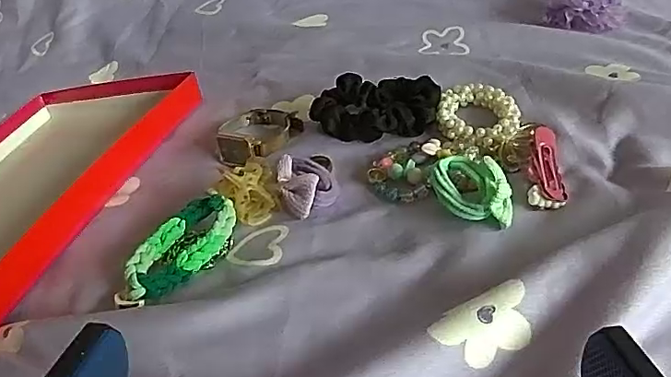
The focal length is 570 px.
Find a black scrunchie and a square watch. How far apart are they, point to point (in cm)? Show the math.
Black scrunchie: pixel (375, 104), depth: about 38.9 cm
Square watch: pixel (251, 135), depth: about 41.5 cm
Offset across the image: about 9.3 cm
Depth offset = 41.5 - 38.9 = 2.6 cm
Distance = sqrt(offset across the image^2 + depth offset^2) = sqrt(9.3^2 + 2.6^2) = 9.7 cm
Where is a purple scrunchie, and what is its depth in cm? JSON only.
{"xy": [582, 7], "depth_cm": 44.6}
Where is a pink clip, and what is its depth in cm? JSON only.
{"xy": [545, 167], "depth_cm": 30.6}
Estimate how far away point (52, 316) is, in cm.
27.7
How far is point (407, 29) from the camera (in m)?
0.500
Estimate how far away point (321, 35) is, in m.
0.512
